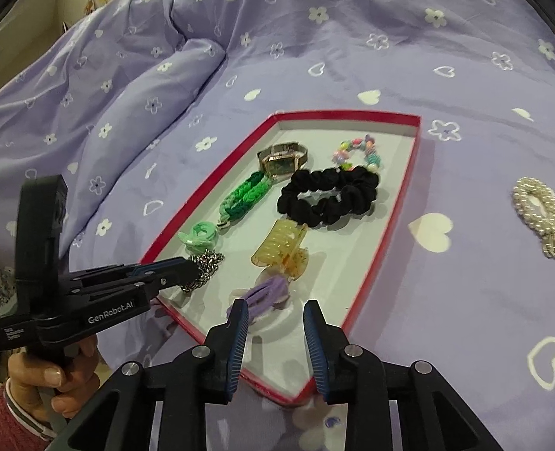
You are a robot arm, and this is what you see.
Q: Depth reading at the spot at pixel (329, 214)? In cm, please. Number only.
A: 18.5
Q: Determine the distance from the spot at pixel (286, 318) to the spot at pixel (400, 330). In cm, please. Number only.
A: 7.7
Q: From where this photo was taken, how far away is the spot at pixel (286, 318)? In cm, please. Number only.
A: 15.5
